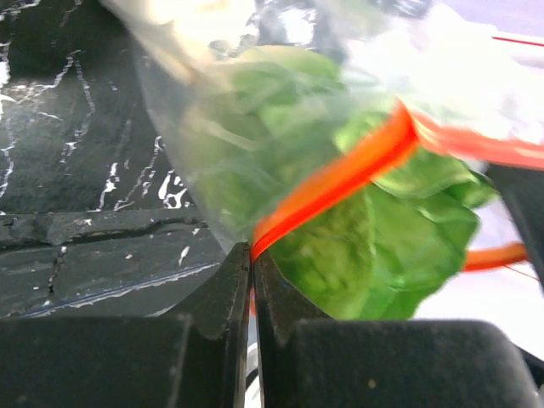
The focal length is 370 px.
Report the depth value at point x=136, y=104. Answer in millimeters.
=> 280 mm
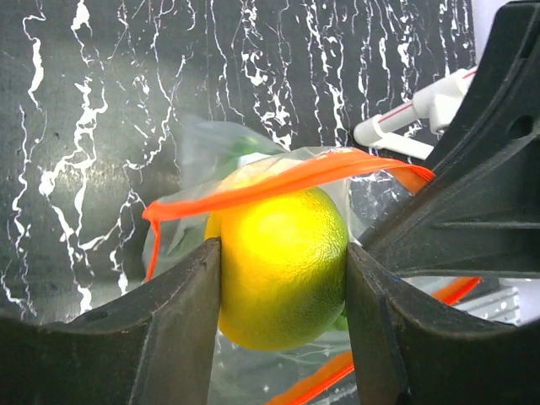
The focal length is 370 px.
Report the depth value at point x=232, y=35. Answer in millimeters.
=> 437 mm
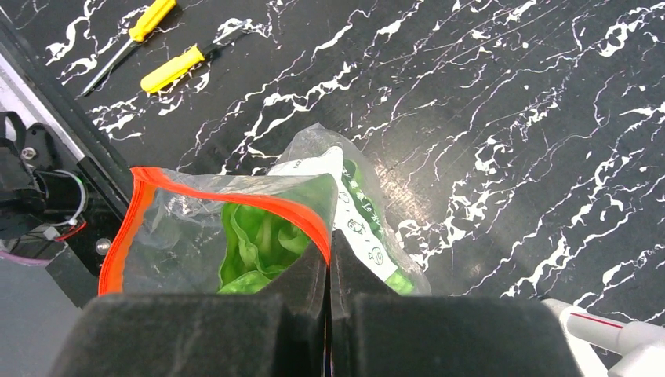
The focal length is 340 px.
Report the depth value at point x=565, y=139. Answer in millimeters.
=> 381 mm
